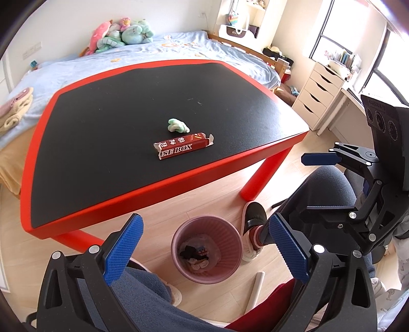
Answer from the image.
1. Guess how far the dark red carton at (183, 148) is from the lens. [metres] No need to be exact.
0.24
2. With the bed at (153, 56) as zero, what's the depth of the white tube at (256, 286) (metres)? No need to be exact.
-0.18
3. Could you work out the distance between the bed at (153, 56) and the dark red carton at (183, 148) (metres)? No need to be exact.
0.82
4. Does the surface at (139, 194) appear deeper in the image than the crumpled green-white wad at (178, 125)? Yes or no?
No
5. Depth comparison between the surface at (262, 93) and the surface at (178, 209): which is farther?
surface at (178, 209)
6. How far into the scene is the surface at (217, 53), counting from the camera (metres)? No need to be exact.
0.94
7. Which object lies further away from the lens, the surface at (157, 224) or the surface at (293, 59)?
surface at (293, 59)
